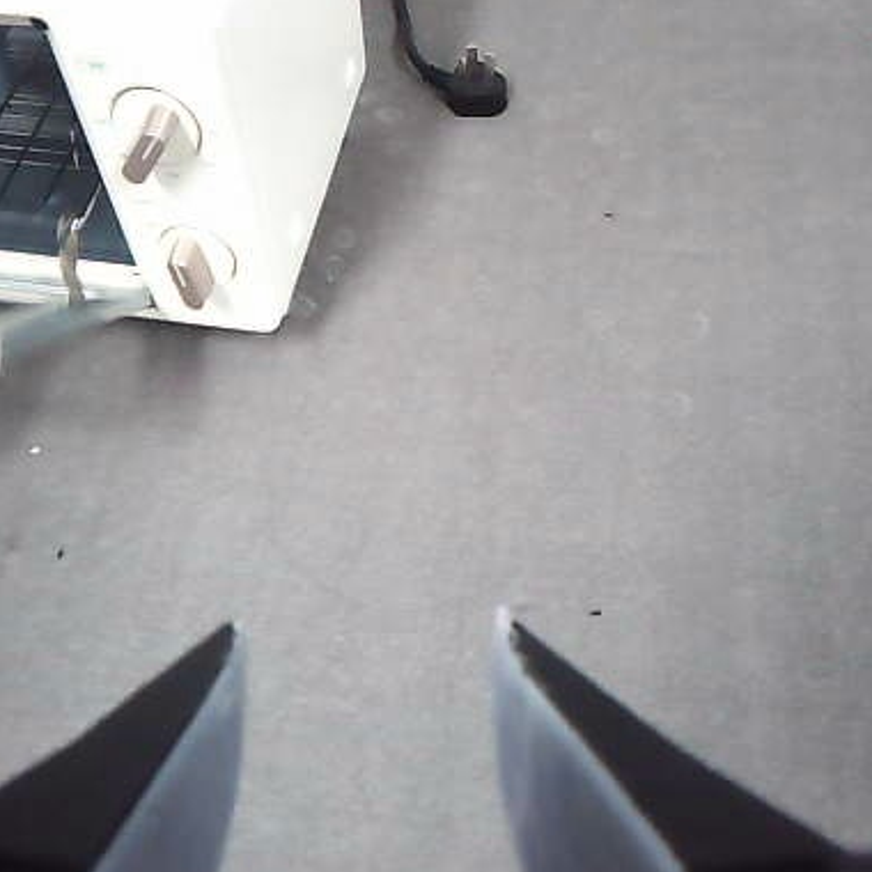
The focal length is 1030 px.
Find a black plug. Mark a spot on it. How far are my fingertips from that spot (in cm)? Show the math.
Where the fingertips would meet: pixel (380, 645), depth ≈ 13.4 cm
Black plug: pixel (478, 92), depth ≈ 62.8 cm
Ahead = object depth - fingertip depth = 62.8 - 13.4 = 49.4 cm
Right of the fingertips ≈ 5.9 cm
Down from the fingertips ≈ -24.0 cm
Straight-line distance = √(ahead² + right² + down²) = √(49.4² + 5.9² + (-24.0)²) = 55.2 cm
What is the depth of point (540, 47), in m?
0.668
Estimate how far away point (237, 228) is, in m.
0.456
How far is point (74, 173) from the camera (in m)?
0.515
